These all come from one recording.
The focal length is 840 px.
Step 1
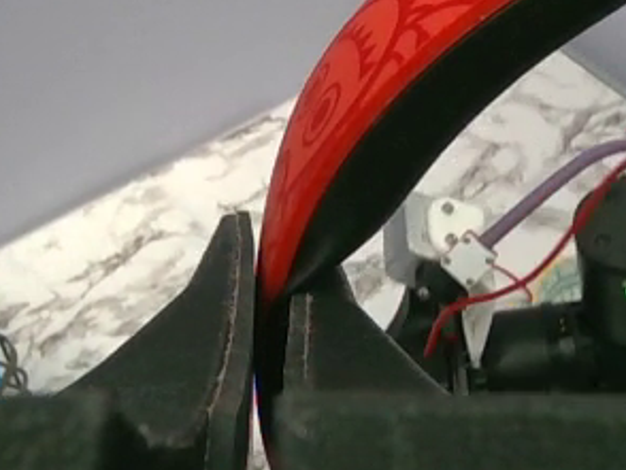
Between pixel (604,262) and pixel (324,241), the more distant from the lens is pixel (604,262).
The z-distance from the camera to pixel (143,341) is 4 in.
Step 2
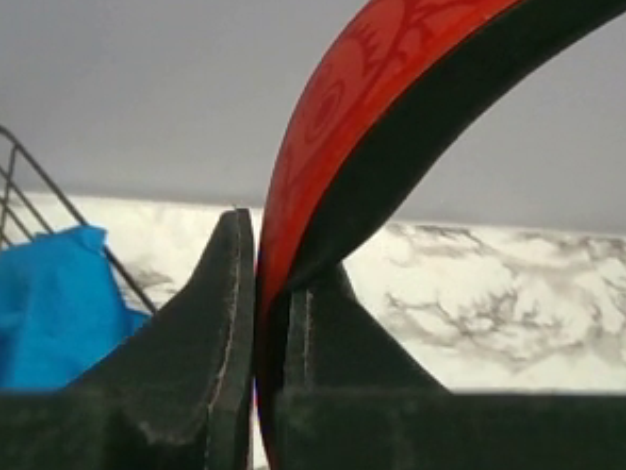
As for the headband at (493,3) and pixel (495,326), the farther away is pixel (495,326).
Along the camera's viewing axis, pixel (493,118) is 28 in out.
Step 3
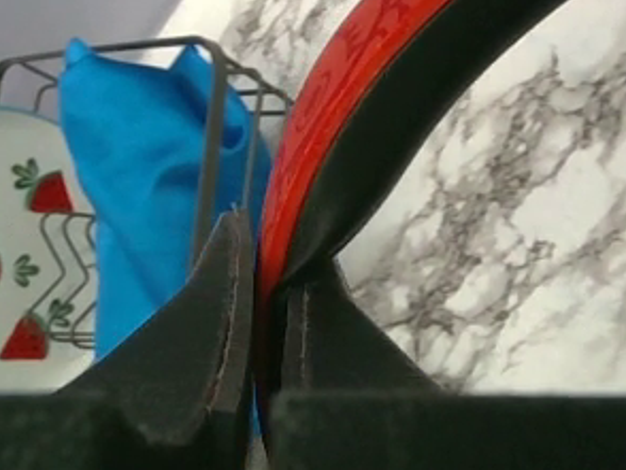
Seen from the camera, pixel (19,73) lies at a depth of 23 in.
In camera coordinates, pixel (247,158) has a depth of 18 in.
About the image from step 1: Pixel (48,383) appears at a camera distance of 29 in.
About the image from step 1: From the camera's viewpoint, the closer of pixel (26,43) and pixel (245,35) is pixel (26,43).
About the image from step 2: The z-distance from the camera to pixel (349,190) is 4 in.
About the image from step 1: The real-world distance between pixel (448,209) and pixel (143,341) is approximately 13 in.
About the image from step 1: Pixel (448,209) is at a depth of 16 in.
